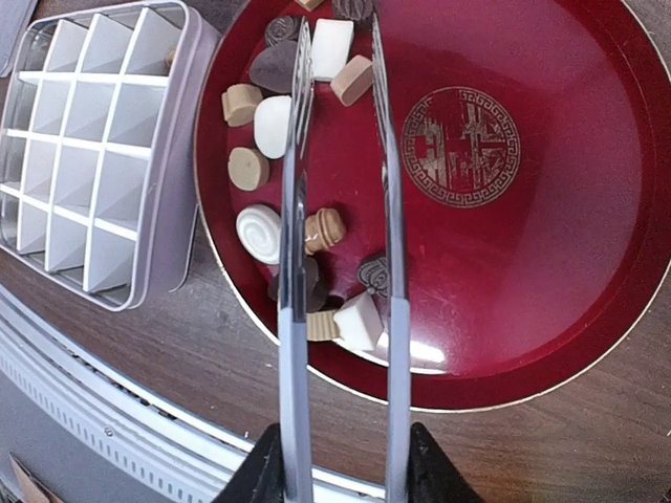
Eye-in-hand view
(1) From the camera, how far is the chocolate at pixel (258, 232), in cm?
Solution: I'd estimate 19.7 cm.
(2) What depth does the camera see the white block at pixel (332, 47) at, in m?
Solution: Roughly 0.174 m.
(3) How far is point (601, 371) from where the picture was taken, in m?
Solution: It's about 0.193 m away.
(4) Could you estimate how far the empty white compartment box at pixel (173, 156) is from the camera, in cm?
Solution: 17.7 cm from the camera.
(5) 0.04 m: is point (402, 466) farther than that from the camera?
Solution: Yes.
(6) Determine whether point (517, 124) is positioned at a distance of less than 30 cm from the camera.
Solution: Yes.
